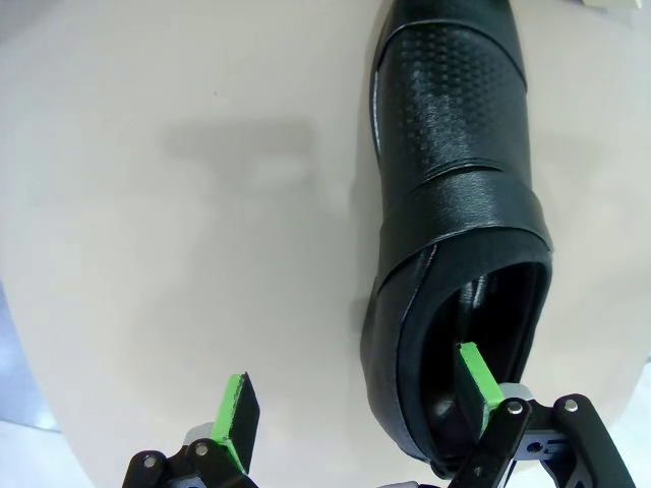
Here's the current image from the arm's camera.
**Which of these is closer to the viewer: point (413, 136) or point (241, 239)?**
Point (413, 136).

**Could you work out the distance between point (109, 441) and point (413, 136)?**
~299 millimetres

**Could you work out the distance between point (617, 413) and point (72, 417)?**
I get 562 millimetres.

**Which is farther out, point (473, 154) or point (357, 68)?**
Point (357, 68) is farther.

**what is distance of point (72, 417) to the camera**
Roughly 219 millimetres.

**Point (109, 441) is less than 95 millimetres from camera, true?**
No

